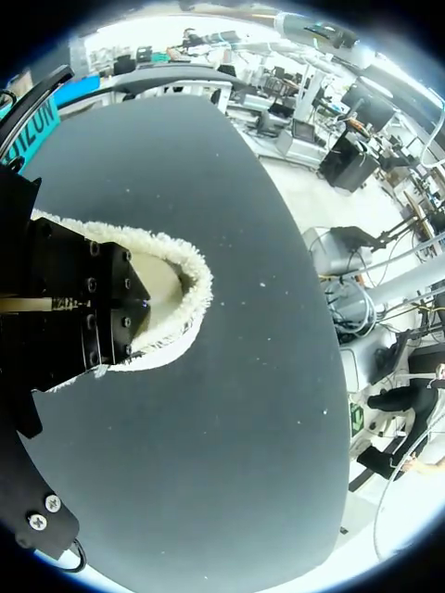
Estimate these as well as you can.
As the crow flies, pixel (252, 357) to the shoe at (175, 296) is 7.4 centimeters.
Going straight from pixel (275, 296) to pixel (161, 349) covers 10.4 centimeters.
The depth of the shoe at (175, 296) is 9.9 centimeters.
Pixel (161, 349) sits 8.6 centimeters from the camera.
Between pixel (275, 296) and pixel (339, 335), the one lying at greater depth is pixel (339, 335).
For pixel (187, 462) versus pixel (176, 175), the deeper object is pixel (176, 175).
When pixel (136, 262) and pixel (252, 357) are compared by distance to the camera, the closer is pixel (136, 262).
